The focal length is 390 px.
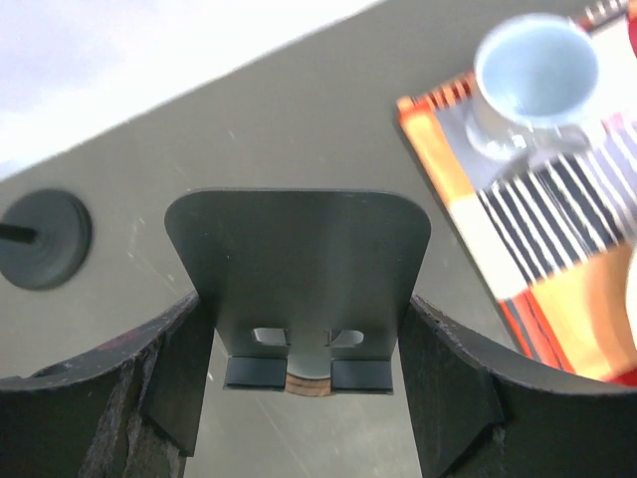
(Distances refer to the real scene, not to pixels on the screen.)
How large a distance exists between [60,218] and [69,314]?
0.102m

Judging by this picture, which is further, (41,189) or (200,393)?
(41,189)

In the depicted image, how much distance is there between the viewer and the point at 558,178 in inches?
13.83

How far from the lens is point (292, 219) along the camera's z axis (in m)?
0.094

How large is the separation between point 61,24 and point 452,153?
377mm

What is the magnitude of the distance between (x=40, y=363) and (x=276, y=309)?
1.328ft

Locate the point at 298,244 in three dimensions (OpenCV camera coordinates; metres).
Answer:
(-0.005, 0.001, 0.101)

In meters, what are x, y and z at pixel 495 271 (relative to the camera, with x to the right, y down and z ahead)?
(0.154, 0.025, 0.338)

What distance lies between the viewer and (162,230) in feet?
1.346

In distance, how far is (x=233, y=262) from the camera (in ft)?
0.356

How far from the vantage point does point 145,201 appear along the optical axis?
1.376 feet

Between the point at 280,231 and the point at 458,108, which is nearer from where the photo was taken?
the point at 280,231

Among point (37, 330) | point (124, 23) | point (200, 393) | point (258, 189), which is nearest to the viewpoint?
point (258, 189)

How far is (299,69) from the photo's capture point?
0.420 meters

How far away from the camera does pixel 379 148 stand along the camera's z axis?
389 millimetres

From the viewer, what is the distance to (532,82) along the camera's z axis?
0.330 metres

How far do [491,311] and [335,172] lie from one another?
0.194m

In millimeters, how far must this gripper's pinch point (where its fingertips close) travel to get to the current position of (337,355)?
28

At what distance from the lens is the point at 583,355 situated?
31.9 cm

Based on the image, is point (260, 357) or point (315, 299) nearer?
point (315, 299)

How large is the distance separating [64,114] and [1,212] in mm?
136

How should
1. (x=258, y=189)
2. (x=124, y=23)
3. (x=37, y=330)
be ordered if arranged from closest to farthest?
(x=258, y=189), (x=124, y=23), (x=37, y=330)

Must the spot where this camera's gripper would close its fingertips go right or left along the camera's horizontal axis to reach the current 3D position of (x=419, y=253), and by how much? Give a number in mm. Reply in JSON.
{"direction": "right", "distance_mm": 30}

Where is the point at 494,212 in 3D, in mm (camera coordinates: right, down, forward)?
(159, -27, 352)

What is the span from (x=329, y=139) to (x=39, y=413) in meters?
0.374

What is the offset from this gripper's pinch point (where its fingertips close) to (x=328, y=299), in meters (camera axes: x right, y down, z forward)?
(0.007, -0.002, -0.026)

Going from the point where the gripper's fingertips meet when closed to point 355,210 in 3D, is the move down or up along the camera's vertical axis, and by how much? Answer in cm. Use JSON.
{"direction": "up", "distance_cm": 2.8}
